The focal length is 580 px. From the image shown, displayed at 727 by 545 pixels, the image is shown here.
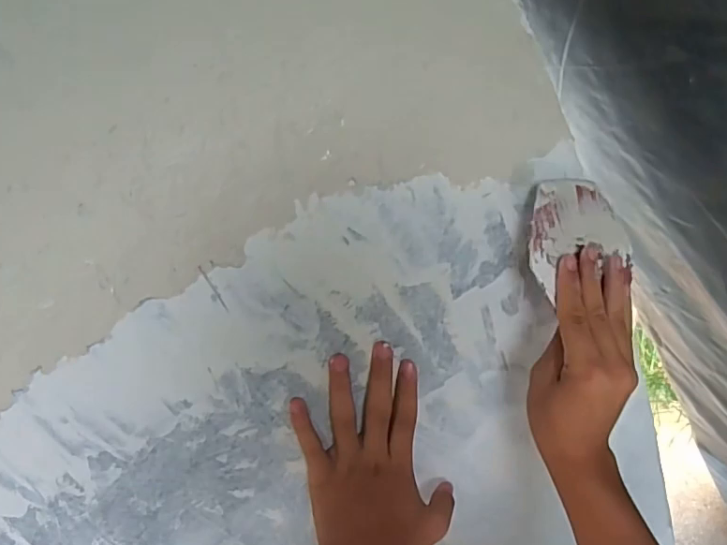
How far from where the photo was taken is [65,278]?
0.326m

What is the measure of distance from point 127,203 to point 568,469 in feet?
1.104

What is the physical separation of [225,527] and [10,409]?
0.614ft

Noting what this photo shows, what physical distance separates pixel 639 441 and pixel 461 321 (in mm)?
274

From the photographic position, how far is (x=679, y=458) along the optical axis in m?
1.512

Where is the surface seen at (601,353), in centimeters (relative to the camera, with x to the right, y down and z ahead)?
(15.6, 5.1, 35.3)

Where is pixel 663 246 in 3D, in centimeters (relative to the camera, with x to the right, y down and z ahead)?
(34.3, -4.1, 60.5)

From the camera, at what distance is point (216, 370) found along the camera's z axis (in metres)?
0.375

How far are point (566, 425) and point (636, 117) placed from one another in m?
0.307

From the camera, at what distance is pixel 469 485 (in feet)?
1.537

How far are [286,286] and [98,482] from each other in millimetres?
196

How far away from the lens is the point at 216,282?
360 millimetres

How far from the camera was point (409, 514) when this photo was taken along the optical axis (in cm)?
38.2

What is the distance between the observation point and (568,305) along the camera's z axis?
1.208 feet

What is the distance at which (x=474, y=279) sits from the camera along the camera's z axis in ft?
1.373

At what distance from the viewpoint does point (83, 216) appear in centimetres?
32.2

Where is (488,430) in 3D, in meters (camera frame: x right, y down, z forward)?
(0.105, 0.132, 0.463)
